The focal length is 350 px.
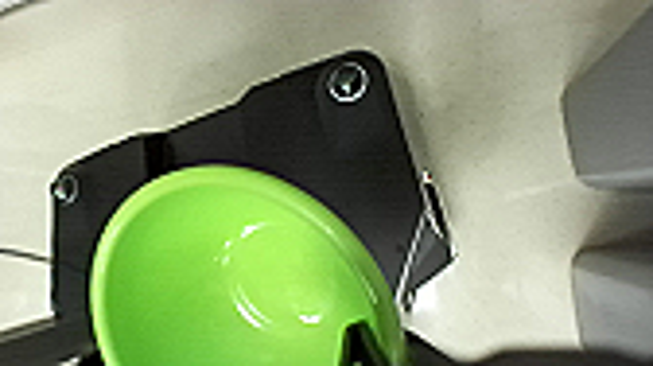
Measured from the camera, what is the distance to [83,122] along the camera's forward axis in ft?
3.344

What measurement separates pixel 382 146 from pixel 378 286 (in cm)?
31.9

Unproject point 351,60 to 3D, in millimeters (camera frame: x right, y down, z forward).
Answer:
(35, -167, 478)

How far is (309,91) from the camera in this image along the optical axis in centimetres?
49.9

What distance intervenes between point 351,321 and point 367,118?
1.129ft

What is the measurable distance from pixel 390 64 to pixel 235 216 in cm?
67.2

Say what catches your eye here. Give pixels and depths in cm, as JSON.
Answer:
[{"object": "lime bowl", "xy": [242, 274], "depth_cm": 16.7}]

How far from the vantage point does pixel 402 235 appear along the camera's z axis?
42.9 cm

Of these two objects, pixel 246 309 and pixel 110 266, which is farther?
pixel 246 309

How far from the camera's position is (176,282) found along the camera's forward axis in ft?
0.511

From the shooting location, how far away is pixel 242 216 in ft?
0.515

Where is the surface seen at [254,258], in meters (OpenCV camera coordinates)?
(-0.034, 0.036, 0.166)

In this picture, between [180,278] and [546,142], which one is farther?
[546,142]

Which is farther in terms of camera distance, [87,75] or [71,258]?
[87,75]

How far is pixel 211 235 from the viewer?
16.0cm

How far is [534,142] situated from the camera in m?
0.665

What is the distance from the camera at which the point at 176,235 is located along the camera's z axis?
15.2cm

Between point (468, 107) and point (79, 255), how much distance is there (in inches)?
30.14
